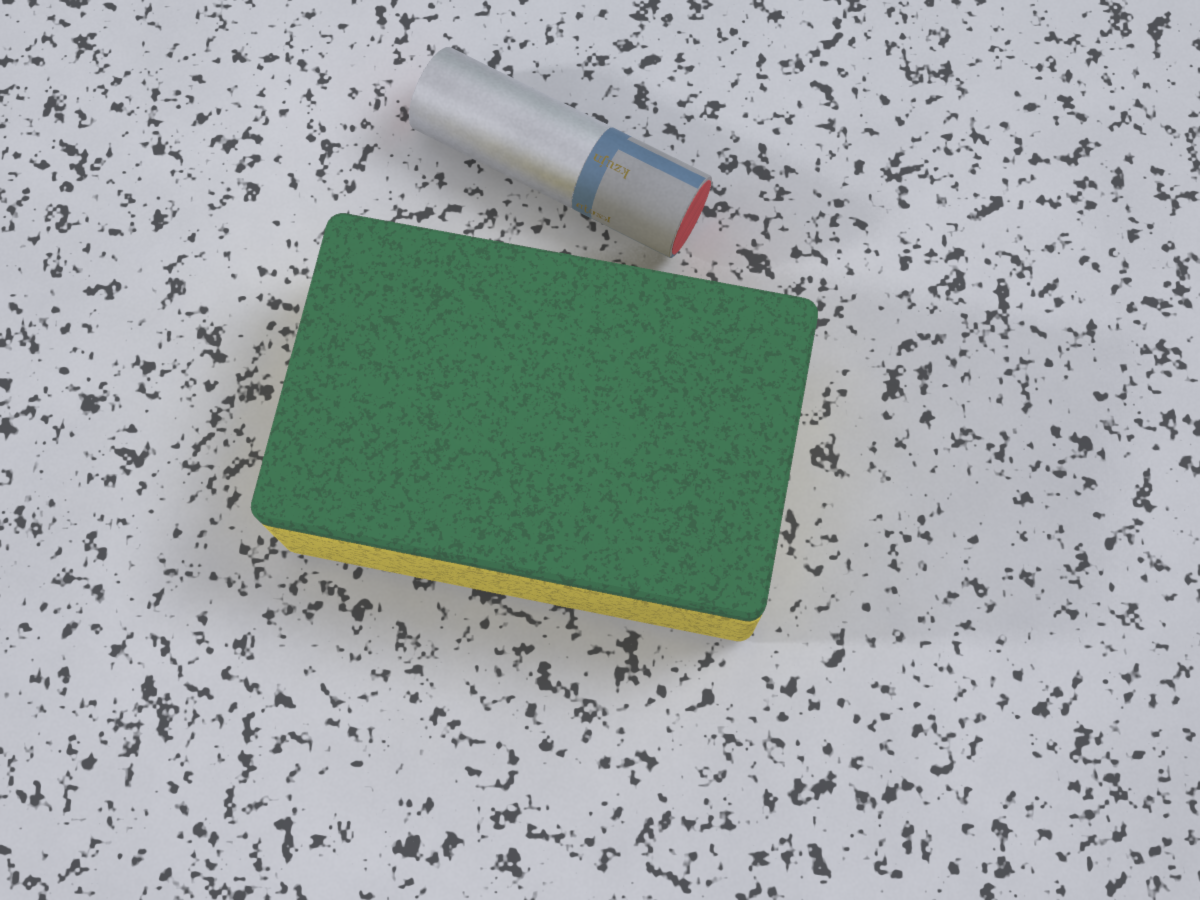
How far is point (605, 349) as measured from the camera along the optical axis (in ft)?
1.065

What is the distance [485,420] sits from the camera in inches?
12.63

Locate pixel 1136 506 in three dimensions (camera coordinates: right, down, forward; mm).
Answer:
(121, 13, 349)

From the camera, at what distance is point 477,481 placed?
12.49 inches

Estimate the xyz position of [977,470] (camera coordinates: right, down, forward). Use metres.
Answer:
(0.086, 0.005, 0.352)

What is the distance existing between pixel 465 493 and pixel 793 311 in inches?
3.09

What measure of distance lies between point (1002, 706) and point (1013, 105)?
14.5 cm

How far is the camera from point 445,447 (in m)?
0.319

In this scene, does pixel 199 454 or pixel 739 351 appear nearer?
pixel 739 351

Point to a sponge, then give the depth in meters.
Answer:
(539, 425), 0.320 meters

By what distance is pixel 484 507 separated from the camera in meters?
0.316

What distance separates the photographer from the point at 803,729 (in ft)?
1.106

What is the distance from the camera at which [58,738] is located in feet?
1.112

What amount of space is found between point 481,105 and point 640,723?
144 mm

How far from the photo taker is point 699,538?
12.34 inches

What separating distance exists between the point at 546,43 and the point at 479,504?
130mm

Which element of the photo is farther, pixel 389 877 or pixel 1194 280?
pixel 1194 280
